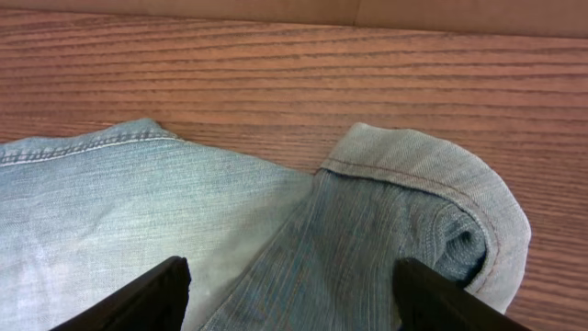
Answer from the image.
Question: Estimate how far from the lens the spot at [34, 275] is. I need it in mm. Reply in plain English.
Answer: 177 mm from the camera.

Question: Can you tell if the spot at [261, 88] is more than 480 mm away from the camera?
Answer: No.

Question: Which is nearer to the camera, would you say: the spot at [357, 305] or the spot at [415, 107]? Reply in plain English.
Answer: Pretty sure it's the spot at [357, 305].

